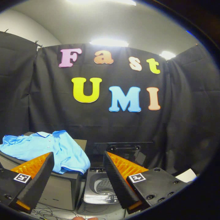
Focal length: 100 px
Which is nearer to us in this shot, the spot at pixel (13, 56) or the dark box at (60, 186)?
The dark box at (60, 186), by the look of it.
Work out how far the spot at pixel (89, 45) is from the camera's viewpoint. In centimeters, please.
Roughly 100.3 cm.
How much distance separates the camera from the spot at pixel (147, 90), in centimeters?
Estimated at 110.7 cm.
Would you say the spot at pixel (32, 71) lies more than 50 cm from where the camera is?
yes
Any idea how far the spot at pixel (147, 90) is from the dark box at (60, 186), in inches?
It's about 47.8 in.
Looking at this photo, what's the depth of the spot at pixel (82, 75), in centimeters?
Approximately 100.7 cm.
